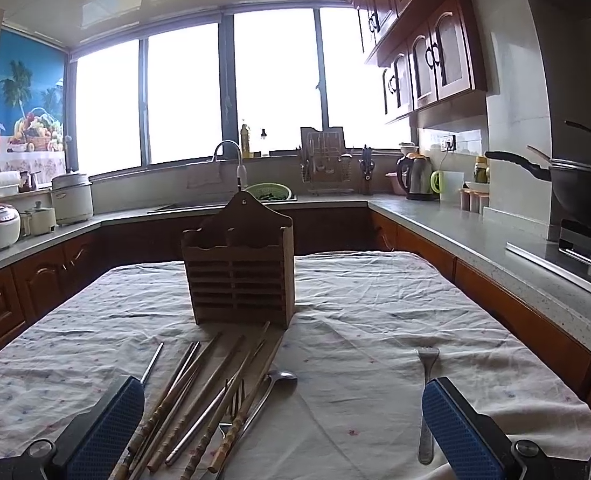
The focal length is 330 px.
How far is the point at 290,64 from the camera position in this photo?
2.18m

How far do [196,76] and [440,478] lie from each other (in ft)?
8.47

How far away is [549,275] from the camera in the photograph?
43.9 cm

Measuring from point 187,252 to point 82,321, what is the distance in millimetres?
243

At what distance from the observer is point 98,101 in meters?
2.17

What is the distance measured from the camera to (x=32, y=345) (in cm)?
38.0

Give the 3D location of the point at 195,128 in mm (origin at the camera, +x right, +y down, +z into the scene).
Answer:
(-712, -830, 2258)

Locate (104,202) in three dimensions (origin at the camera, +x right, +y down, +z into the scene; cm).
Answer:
(-140.5, -31.8, 217.0)

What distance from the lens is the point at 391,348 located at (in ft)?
1.23

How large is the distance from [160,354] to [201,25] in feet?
8.24

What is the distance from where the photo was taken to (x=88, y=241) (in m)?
1.48

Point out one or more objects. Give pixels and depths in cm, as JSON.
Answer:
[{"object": "separate fork", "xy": [426, 449], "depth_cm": 21.2}, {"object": "cloth-covered table", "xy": [356, 315], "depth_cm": 46.9}, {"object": "spoon", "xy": [282, 377], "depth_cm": 32.3}, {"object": "brown wooden utensil holder", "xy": [240, 270], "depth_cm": 43.8}]

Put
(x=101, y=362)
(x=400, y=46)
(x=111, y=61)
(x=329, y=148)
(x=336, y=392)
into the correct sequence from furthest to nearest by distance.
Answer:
(x=111, y=61) > (x=329, y=148) > (x=400, y=46) > (x=101, y=362) > (x=336, y=392)

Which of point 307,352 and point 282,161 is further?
point 282,161

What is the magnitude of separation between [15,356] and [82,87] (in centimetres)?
266.9

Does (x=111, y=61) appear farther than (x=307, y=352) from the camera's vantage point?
Yes

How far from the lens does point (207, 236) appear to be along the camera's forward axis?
0.49 m

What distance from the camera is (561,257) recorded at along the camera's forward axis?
52.8 centimetres
